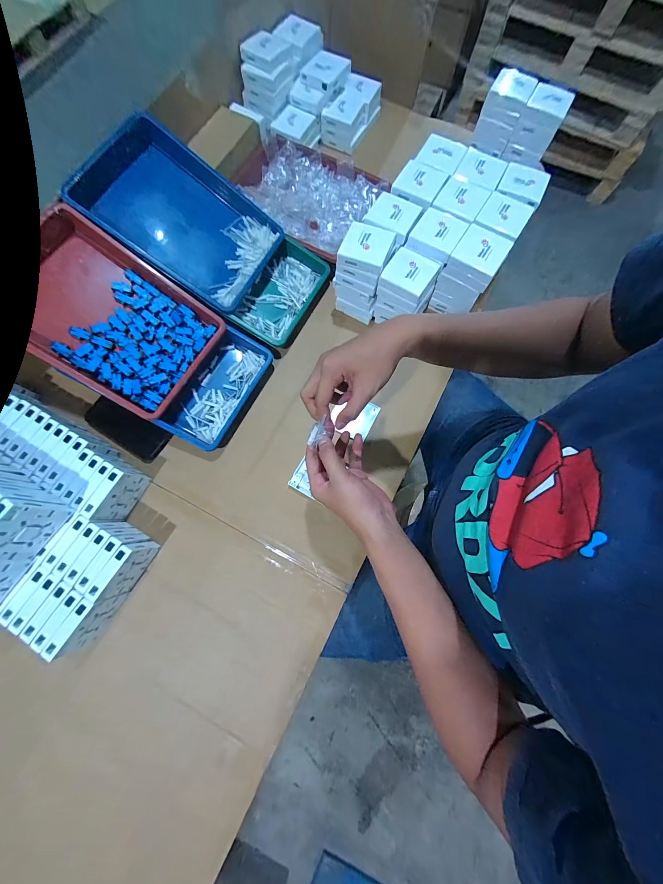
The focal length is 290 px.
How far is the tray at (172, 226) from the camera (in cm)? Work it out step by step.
Endpoints: (95, 153), (259, 276)
True span ≈ 40.1 cm
Span in the image = √((259 − 95)² + (276 − 153)²) = 205 px
Distance from the camera = focal length × true span ÷ span in the image = 290 × 40.1 ÷ 205 = 56.7 cm
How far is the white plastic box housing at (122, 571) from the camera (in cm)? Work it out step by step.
Endpoints: (135, 543), (93, 602)
True span ≈ 12.0 cm
Span in the image = √((135 − 93)² + (602 − 543)²) = 72 px
Distance from the camera = focal length × true span ÷ span in the image = 290 × 12.0 ÷ 72 = 48.3 cm
